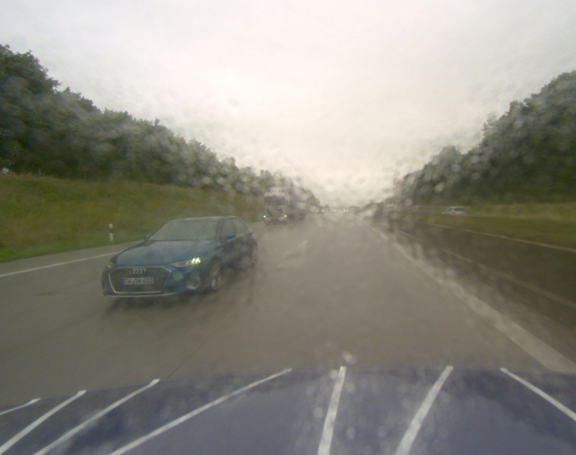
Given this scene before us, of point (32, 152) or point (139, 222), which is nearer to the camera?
point (139, 222)

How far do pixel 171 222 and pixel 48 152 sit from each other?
23020 millimetres

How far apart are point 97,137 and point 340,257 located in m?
45.5

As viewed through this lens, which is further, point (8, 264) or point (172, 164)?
point (172, 164)

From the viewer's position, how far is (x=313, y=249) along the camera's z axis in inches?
492

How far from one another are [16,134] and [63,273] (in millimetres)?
39934

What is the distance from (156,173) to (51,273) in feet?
187

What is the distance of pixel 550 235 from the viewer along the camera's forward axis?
6205 mm

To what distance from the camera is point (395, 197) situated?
81.6ft

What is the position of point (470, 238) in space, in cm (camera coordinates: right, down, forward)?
(417, 25, 649)

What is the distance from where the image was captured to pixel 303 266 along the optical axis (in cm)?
902

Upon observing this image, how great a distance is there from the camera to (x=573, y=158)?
45471 mm

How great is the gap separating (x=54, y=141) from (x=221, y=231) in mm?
44565

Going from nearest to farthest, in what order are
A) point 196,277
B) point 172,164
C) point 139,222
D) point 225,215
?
point 196,277 → point 139,222 → point 225,215 → point 172,164

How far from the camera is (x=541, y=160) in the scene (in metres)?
54.3

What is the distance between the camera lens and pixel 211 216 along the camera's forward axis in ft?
132

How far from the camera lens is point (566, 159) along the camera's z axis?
5350 centimetres

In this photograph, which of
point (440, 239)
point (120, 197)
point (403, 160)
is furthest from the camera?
point (120, 197)

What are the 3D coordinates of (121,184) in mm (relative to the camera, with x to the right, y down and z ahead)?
(-16978, -4686, 36735)

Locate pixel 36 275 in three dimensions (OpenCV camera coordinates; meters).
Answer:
(-6.98, 1.32, 10.58)

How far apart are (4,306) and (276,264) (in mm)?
5637

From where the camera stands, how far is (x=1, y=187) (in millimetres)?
24282

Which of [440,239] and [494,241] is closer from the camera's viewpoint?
[494,241]
